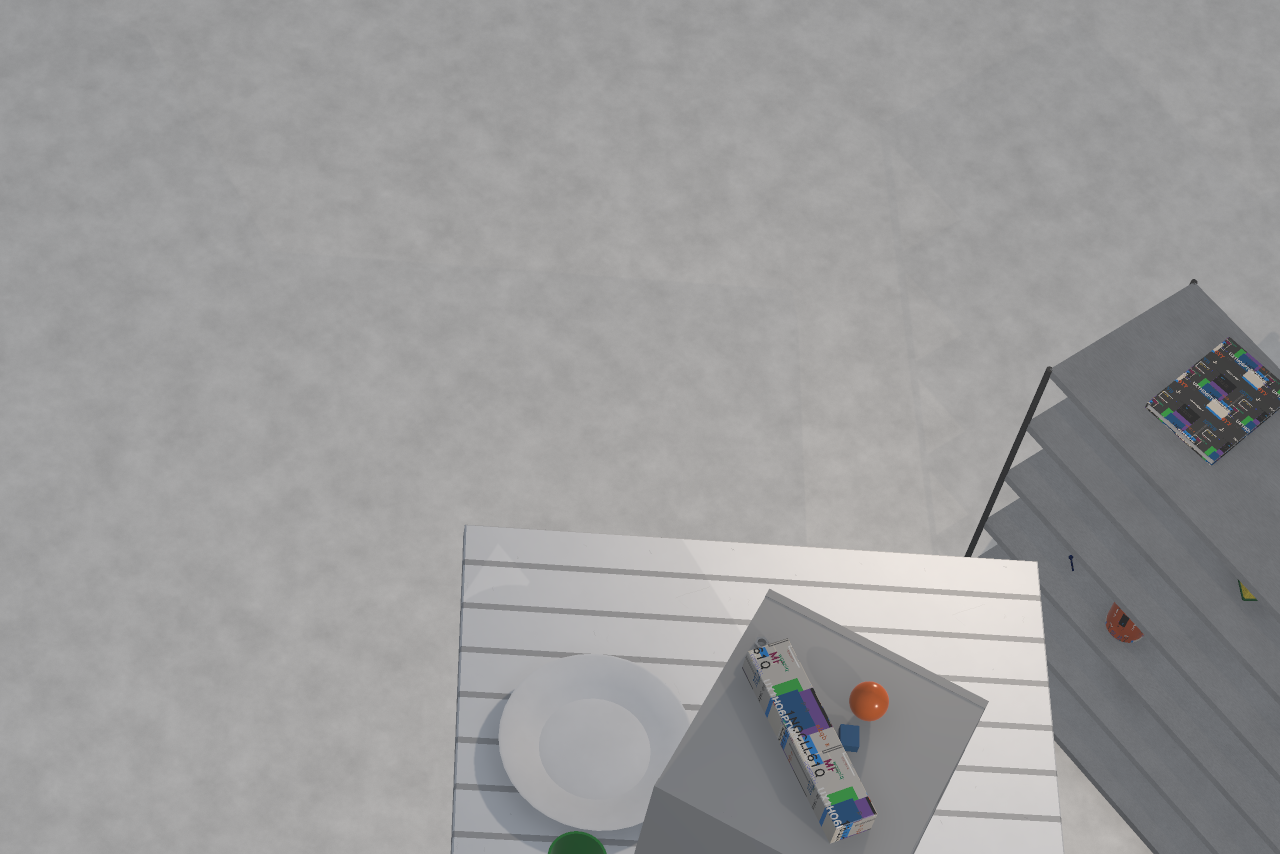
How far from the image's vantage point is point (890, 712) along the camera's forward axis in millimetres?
2797

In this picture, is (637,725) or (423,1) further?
(423,1)

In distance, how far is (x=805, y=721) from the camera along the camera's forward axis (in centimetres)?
273.8

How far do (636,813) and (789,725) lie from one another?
489mm

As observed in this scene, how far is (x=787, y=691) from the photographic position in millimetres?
2754

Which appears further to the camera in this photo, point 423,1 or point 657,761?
point 423,1

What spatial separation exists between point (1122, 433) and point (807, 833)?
120.1cm

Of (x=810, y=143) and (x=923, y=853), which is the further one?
(x=810, y=143)

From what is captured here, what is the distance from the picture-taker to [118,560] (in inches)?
165.77

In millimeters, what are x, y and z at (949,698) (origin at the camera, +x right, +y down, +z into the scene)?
(312, 274, 2814)

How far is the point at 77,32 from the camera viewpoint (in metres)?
4.761

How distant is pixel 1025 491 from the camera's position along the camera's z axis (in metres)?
3.990

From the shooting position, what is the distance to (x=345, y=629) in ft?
13.762

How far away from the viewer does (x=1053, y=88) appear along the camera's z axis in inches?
195.73

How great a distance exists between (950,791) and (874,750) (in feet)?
1.700

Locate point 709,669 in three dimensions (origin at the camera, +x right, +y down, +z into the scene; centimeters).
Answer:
(8.2, 28.8, 331.0)

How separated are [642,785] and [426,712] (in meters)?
0.980
